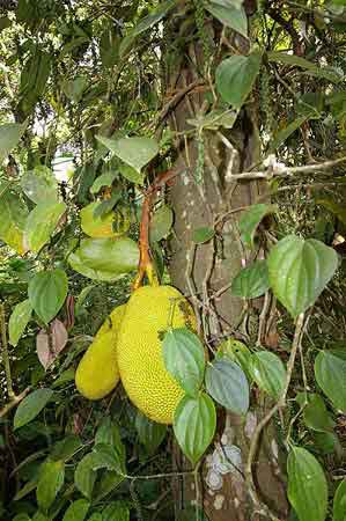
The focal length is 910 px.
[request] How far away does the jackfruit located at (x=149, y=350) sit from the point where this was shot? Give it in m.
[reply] 2.24
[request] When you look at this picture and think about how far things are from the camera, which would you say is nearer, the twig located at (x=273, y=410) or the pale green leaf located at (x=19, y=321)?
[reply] twig
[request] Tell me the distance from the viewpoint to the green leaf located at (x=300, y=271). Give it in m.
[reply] 1.85
